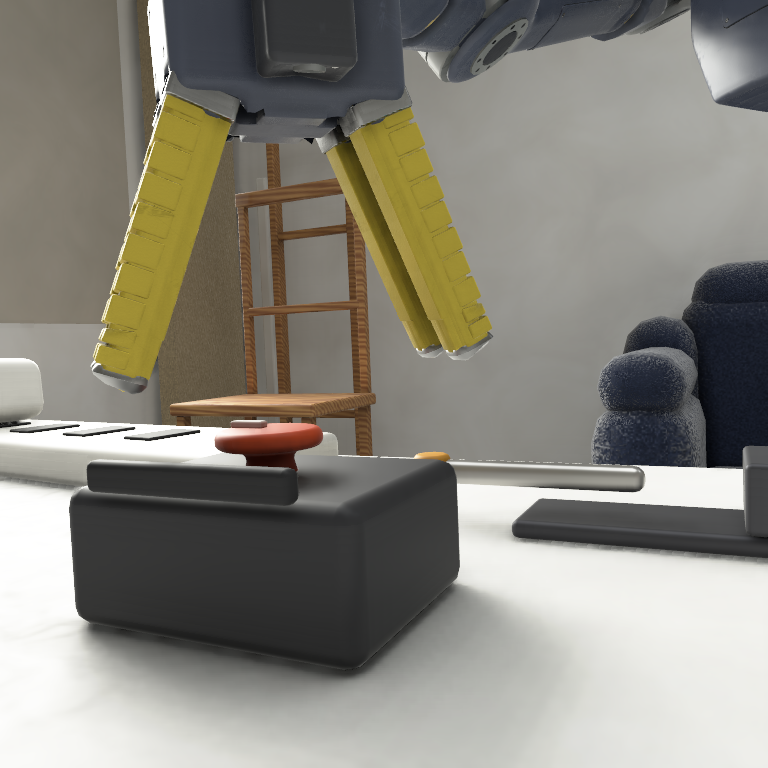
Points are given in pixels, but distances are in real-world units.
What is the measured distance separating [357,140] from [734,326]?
7.185 ft

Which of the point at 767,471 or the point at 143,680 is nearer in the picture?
the point at 143,680

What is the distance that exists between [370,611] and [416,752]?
0.053 m

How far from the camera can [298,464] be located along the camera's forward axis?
30.8 cm

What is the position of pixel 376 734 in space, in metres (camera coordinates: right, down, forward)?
(-0.002, 0.095, 0.193)

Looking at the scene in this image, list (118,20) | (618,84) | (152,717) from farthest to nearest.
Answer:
(118,20)
(618,84)
(152,717)

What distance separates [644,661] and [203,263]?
9.975 feet

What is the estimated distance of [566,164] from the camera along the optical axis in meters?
2.698

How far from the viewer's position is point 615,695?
0.208m

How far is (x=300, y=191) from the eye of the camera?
249.7 cm

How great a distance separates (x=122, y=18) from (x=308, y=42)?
3162mm

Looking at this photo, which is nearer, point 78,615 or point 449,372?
point 78,615

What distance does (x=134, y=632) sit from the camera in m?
0.271

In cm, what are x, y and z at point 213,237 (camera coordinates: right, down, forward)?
(-75.2, -64.6, 314.2)

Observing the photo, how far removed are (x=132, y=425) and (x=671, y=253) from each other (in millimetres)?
2303

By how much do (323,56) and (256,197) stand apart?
2443mm

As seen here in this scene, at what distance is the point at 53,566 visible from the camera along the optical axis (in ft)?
1.185

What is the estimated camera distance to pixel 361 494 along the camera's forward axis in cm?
24.1

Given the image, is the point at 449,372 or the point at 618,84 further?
the point at 449,372

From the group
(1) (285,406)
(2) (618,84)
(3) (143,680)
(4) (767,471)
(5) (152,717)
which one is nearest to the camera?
(5) (152,717)

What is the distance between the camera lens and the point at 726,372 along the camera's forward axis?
2.202m

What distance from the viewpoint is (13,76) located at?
96.27 inches

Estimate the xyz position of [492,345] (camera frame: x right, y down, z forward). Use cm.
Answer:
(43.8, -15.5, 287.3)
